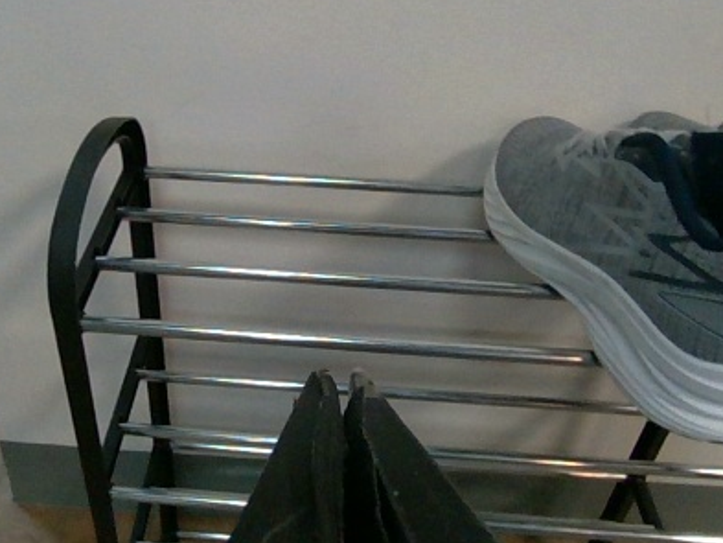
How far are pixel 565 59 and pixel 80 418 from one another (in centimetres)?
38.7

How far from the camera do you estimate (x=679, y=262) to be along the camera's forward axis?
338 mm

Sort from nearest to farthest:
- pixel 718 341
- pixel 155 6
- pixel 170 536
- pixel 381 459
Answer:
pixel 381 459
pixel 718 341
pixel 155 6
pixel 170 536

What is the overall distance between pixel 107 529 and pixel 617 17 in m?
0.47

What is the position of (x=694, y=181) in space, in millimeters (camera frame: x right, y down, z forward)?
(158, -44, 370)

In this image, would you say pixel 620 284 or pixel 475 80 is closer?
pixel 620 284

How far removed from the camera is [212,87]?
0.51 metres

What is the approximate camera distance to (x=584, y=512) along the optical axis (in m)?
0.81

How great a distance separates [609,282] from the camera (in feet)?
1.22

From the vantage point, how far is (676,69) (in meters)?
0.52

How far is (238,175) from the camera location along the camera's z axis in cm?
52.3

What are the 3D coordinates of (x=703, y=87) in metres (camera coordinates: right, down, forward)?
(0.230, -0.126, 0.523)

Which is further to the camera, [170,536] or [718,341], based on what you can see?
[170,536]

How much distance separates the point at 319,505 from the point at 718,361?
0.959ft

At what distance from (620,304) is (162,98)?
0.33 m

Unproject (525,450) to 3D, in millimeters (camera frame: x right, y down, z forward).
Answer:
(154, 170, 735)

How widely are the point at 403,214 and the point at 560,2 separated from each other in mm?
180

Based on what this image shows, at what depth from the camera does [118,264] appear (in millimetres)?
417

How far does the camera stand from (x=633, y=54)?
0.51 metres

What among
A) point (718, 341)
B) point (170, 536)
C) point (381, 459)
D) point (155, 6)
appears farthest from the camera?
point (170, 536)

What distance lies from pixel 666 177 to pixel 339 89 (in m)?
0.24

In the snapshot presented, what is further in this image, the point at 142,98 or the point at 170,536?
the point at 170,536

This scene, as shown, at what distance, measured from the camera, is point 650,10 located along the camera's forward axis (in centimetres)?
49.1
